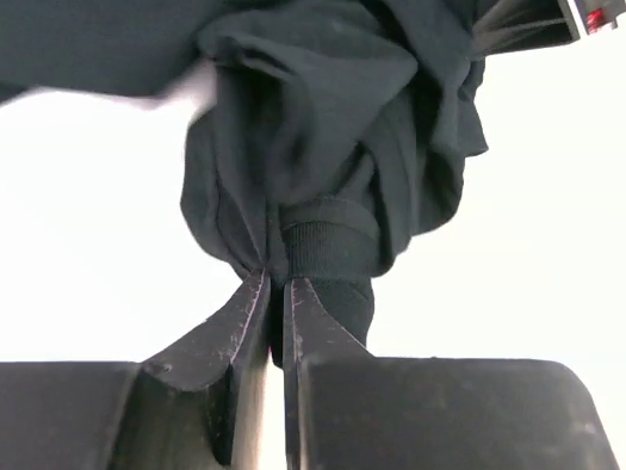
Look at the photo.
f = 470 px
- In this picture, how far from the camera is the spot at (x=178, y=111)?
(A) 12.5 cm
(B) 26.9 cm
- (B)
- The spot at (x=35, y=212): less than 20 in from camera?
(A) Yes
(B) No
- (A)
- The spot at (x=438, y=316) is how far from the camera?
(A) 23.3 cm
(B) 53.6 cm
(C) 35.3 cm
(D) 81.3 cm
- (C)
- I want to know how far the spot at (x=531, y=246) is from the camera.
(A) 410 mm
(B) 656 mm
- (A)
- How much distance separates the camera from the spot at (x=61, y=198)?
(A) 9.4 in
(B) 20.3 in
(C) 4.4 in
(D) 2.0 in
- (A)
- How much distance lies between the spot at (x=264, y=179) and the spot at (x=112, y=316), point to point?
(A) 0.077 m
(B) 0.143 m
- (B)
